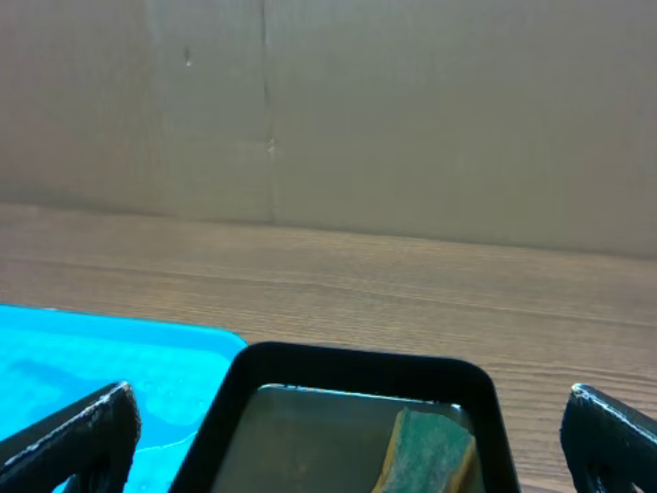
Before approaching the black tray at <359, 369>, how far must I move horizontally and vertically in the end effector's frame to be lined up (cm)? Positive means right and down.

1, 16

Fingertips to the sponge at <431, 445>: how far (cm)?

20

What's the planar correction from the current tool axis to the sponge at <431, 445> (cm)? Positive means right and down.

5, 15

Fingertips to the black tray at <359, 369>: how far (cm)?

25

